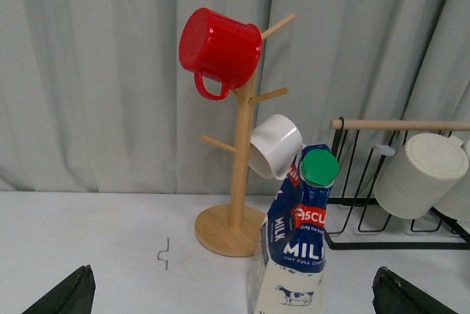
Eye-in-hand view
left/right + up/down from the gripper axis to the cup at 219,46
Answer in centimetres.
right 1.6cm, up 2.8cm
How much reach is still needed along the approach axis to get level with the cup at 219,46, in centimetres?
~30.6cm
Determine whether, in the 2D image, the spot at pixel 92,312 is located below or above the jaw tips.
below
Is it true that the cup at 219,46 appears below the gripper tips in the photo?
no
